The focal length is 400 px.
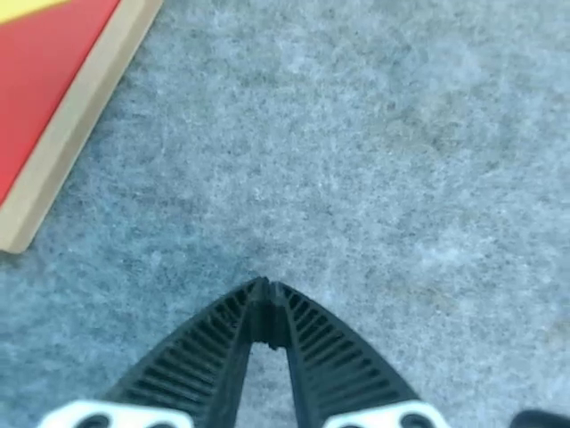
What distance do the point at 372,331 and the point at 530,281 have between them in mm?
57

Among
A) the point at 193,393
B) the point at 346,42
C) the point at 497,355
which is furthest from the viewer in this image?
the point at 346,42

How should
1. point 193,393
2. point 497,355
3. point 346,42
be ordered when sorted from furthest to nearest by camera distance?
point 346,42 → point 497,355 → point 193,393

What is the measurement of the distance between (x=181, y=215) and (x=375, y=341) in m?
0.081

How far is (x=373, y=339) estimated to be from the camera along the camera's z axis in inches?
5.35

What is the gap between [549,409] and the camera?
0.428 ft

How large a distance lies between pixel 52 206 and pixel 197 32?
8.5 centimetres

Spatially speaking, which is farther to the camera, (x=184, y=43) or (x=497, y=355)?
(x=184, y=43)

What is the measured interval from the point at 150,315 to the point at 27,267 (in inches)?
1.87

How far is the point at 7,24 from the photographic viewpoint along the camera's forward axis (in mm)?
149

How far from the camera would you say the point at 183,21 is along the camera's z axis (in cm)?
15.9

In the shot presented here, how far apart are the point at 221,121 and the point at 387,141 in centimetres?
6.3

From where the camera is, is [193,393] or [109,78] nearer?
[193,393]

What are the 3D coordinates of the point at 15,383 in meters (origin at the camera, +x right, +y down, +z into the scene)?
(-0.093, 0.057, 0.133)

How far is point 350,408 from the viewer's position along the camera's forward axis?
0.080 metres

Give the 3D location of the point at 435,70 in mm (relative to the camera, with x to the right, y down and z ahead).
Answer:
(54, -55, 154)

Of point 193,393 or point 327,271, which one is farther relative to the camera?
point 327,271

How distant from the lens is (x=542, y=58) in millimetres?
155

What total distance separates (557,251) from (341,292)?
0.077 meters

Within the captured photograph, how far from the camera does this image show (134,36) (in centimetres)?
15.5

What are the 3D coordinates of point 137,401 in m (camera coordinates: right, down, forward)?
(-0.031, 0.037, 0.079)

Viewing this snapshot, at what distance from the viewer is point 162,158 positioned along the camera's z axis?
0.148m

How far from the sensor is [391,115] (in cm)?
15.1
